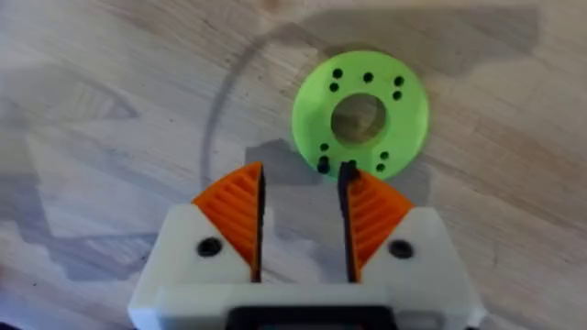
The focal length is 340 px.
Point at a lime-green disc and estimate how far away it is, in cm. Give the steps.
Position in the image: (359, 72)
Endpoints: (293, 111), (428, 116)
Size in pixels = sqrt((428 - 293)**2 + (116 - 111)**2) = 135 px
Actual size ~ 8.6 cm
Distance from the camera = focal length * actual size / size in pixels = 340 * 8.6 / 135 = 21.7 cm
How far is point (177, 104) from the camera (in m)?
0.241
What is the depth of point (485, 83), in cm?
22.2
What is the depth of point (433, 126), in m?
0.233
